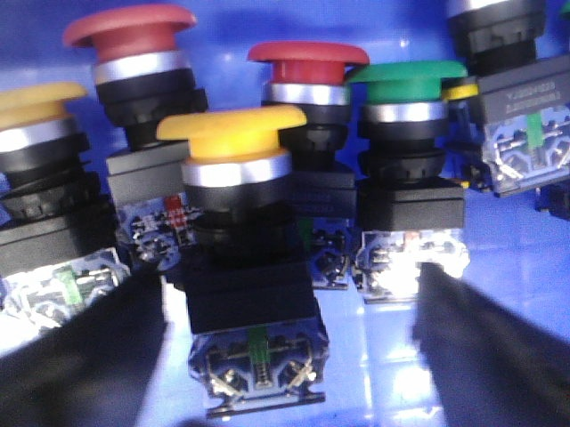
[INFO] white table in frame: N
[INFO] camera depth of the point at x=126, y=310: 9.3 centimeters
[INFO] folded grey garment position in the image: Not in view
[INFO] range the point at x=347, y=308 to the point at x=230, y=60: 10.9 centimeters
